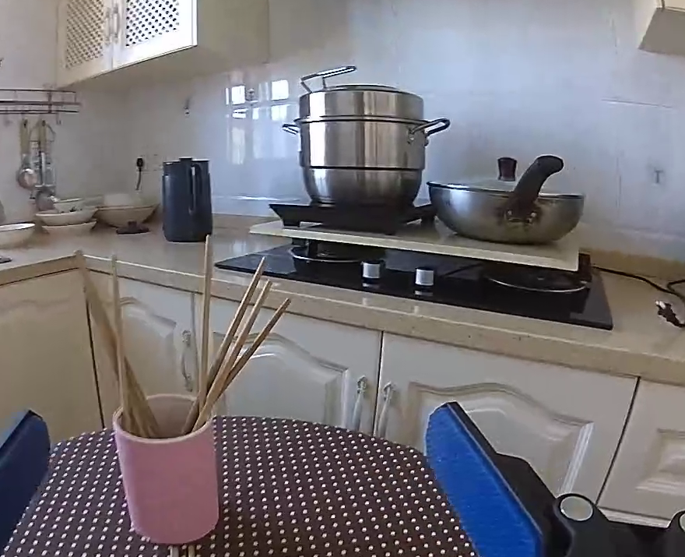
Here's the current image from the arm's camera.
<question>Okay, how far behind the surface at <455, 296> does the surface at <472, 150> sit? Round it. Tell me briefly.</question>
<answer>38 centimetres, approximately.</answer>
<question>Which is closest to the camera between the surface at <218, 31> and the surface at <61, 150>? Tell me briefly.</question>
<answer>The surface at <218, 31> is closer.</answer>
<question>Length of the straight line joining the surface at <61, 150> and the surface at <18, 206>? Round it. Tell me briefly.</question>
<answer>I get 27 centimetres.</answer>
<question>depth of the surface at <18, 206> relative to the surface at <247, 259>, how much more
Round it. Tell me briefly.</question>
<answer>My estimate is 37 centimetres.</answer>
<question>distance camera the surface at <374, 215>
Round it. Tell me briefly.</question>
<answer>It's 92 centimetres away.</answer>
